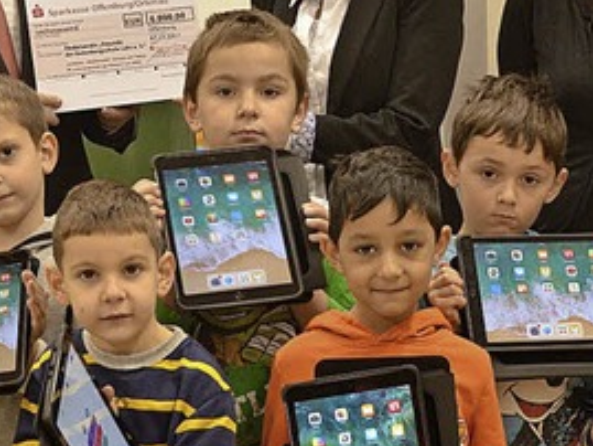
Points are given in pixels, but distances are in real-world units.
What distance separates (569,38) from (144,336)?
1.07m

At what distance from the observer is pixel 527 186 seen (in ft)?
8.06

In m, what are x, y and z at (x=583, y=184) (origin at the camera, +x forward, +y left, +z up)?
(2.74, -0.51, 0.07)

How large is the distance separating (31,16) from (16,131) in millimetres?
471

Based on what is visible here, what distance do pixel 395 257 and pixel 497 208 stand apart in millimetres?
287

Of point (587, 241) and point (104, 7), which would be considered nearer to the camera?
point (587, 241)

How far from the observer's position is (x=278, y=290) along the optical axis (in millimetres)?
2247

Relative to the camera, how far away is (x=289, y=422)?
2099 millimetres

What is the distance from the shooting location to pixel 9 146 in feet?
7.80

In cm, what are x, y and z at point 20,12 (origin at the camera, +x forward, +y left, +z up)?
(288, 52, 40)

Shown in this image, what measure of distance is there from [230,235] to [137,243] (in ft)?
0.55

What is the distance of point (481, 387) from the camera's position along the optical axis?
2.20 m

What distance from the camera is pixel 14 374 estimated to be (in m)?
2.17

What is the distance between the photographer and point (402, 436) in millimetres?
2107

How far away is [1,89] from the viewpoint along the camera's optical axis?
2420mm

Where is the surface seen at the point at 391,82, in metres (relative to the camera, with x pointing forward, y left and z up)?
(2.85, -0.18, 0.26)

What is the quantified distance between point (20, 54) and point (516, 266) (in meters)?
1.07

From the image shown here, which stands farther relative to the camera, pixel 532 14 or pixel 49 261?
pixel 532 14

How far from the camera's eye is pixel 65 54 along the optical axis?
9.15ft

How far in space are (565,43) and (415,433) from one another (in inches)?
38.5
